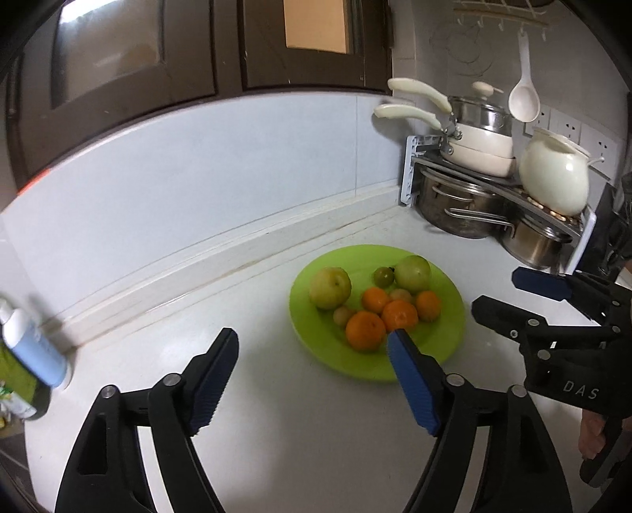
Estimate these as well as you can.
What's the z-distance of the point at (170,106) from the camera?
About 9.7 in.
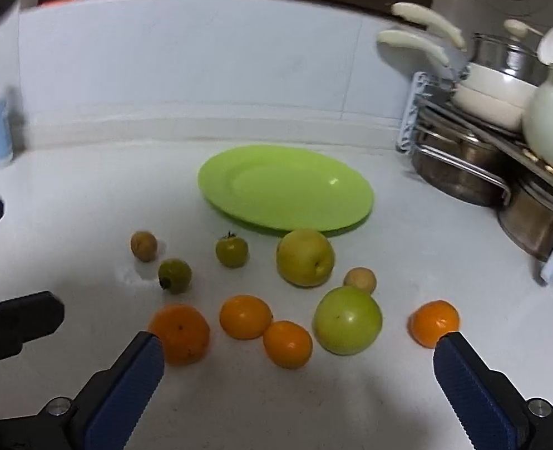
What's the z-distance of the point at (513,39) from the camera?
About 15.9 in.
